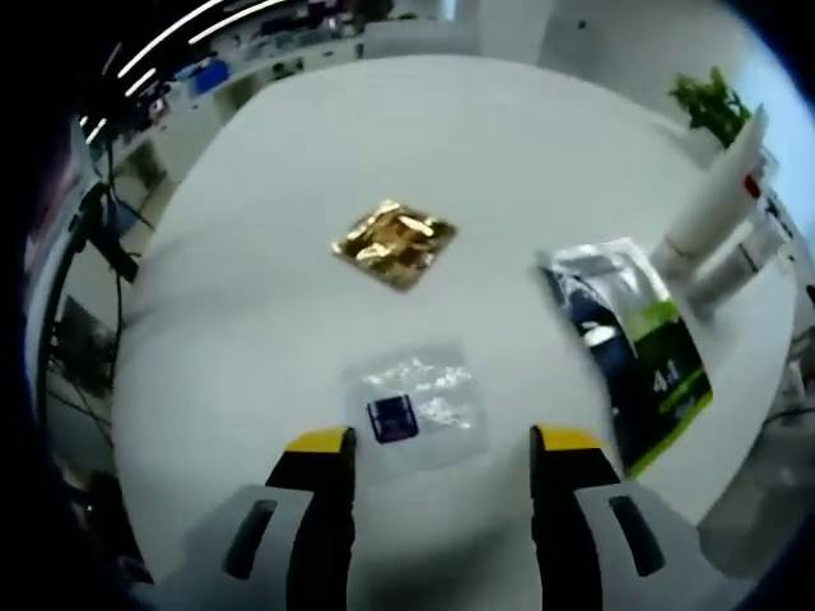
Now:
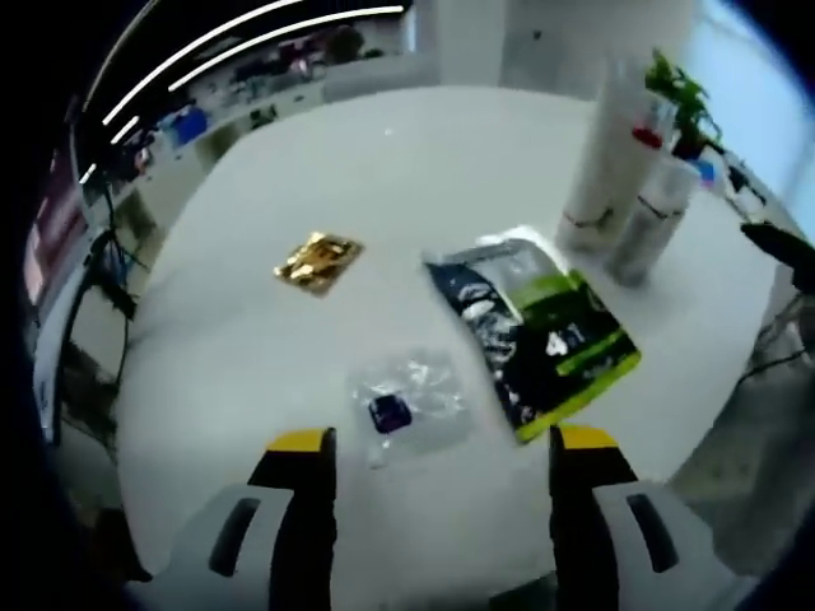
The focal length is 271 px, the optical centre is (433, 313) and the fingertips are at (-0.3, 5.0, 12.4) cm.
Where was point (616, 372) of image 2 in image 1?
[695, 411]
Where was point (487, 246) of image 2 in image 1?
[594, 257]
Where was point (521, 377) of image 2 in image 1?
[632, 413]
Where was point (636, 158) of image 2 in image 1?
[738, 204]
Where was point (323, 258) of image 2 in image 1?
[401, 237]
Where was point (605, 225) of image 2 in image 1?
[694, 257]
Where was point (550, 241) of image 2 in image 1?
[648, 262]
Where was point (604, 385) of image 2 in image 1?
[686, 423]
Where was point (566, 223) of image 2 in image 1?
[666, 248]
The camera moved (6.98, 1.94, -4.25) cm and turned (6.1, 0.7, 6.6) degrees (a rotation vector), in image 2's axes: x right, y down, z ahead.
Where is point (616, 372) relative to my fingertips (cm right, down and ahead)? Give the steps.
In image 1: (695, 411)
Lens distortion: too large to triangulate
Depth by eye ≈ 15.5 cm
Right of the camera ≈ 12.9 cm
Down from the camera ≈ 4.1 cm
From the fingertips = (right, down, depth) - fingertips = (12.9, 4.1, 15.5) - (-0.3, 5.0, 12.4) = (13.2, -0.9, 3.1) cm
If I closed now, would that point be between the fingertips? no
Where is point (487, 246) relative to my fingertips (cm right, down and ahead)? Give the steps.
In image 1: (594, 257)
Lens distortion: too large to triangulate
Depth by eye ≈ 22.4 cm
Right of the camera ≈ 4.6 cm
Down from the camera ≈ -5.7 cm
From the fingertips = (right, down, depth) - fingertips = (4.6, -5.7, 22.4) - (-0.3, 5.0, 12.4) = (4.9, -10.7, 10.0) cm
If I closed now, would that point be between the fingertips? no
